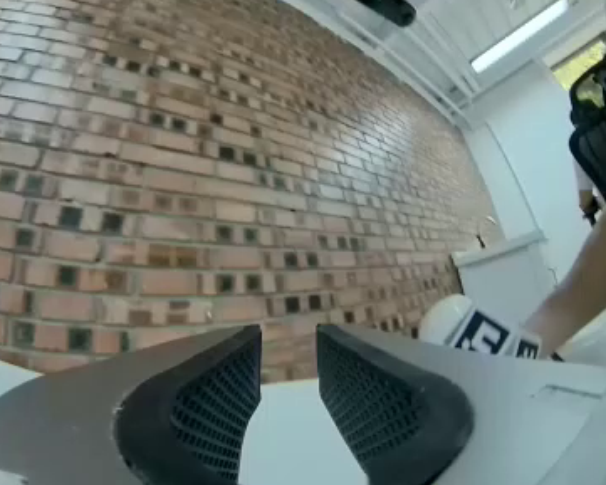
[request] From where this photo was taken, how far away is pixel (455, 213)?
[reply] 64 inches
[request] Compare the depth of pixel (131, 294) and pixel (338, 192); which is closer to the camera?
[reply] pixel (131, 294)
[request] Find the distance between pixel (217, 47) and the camera.
[reply] 28 inches
[request] camera to pixel (106, 57) longer than camera to pixel (433, 34)?
[reply] no
[request] distance from pixel (433, 34) to pixel (338, 192)?
[reply] 80 inches
[request] depth of pixel (400, 229)
[reply] 43 inches
